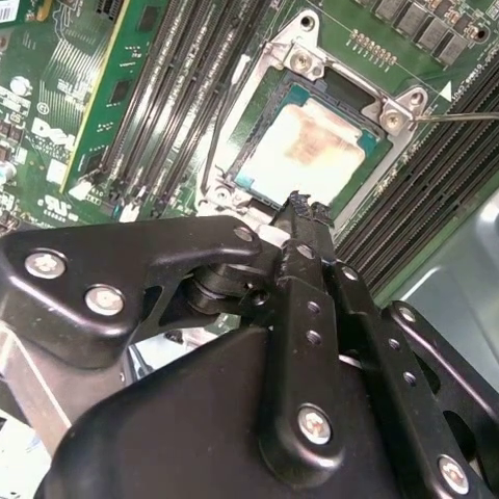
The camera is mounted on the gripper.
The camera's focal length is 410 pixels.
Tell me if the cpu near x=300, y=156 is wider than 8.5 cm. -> No
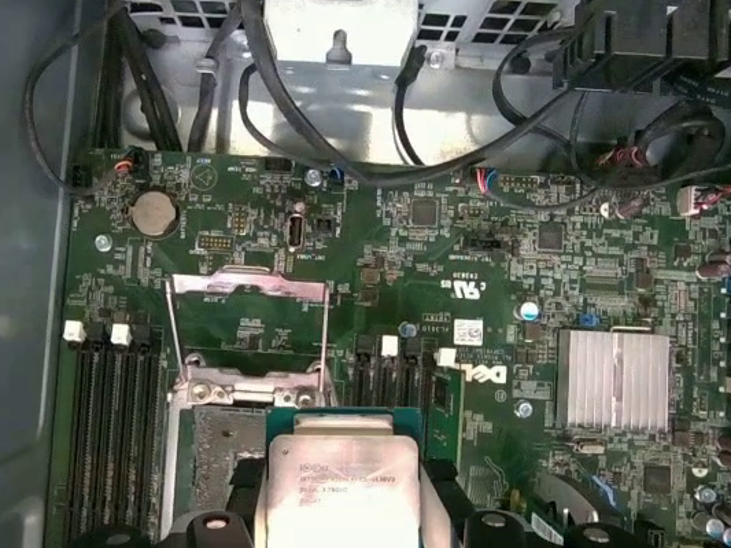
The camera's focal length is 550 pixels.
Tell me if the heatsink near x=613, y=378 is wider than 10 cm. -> No
